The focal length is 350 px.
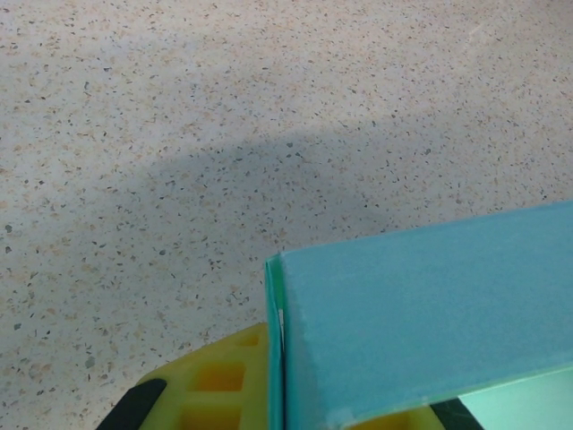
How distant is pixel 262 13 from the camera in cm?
28.9

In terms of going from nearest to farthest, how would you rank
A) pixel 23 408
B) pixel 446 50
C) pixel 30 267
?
pixel 23 408, pixel 30 267, pixel 446 50

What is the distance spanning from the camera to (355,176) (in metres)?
0.244

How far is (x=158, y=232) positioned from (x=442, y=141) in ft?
0.725

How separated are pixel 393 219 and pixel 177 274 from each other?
14.3 cm

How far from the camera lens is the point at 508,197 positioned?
26.5 cm

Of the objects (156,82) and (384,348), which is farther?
(156,82)

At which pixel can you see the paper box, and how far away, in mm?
(430, 313), 62 mm

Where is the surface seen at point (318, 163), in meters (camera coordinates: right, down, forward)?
(0.022, -0.035, 0.241)

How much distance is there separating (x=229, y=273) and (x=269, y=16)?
0.219 metres

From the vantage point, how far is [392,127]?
269 millimetres

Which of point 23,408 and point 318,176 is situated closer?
point 23,408

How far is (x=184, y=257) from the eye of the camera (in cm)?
19.7

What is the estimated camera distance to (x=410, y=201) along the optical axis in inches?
9.64

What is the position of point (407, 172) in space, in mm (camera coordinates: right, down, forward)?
(89, -31, 254)

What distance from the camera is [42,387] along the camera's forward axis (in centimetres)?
16.0

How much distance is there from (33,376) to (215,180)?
0.135 meters

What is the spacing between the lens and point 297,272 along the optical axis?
0.072 m
